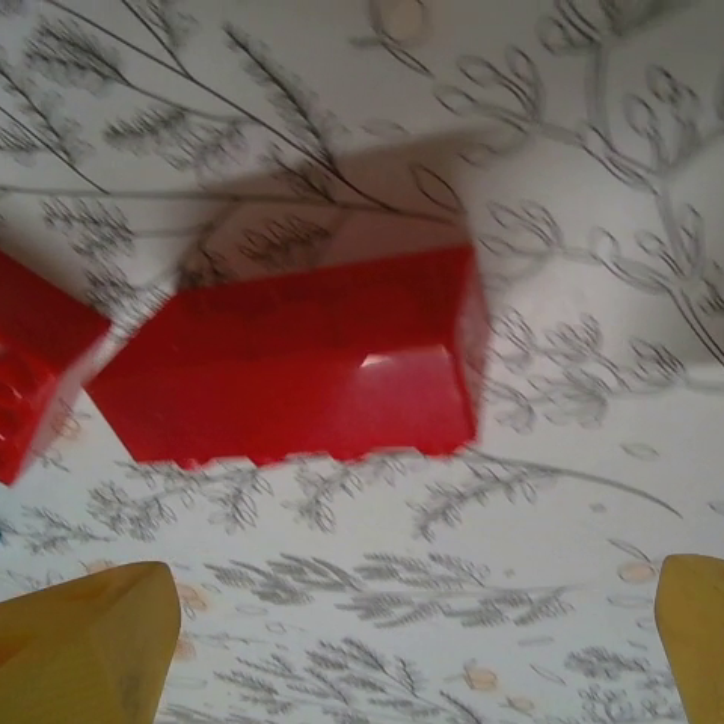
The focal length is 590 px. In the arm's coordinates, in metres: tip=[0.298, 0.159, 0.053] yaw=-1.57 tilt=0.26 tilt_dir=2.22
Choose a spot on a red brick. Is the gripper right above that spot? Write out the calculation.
Red brick: at (293, 377)
Going straight down, the gripper lands at: (453, 418)
Offset right in the image ≈ -0.020 m
Offset up in the image ≈ 0.031 m
Image right, in the arm's axes = (cos(yaw), sin(yaw)) = (cos(-1.57), sin(-1.57)) = (0.001, -1.000)
Image up, in the arm's axes = (-sin(yaw), cos(yaw)) = (1.000, 0.001)
Move = offset right × image right + offset up × image up = -0.020 × (0.001, -1.000) + 0.031 × (1.000, 0.001) = (0.031, 0.020) m
New position = tip + move = (0.298, 0.159) + (0.031, 0.020) = (0.329, 0.179) m
Length of the move = √(0.031² + 0.020²) = 0.037 m
Lined up (within 0.02 m)? 0.037 ≥ 0.02, so no
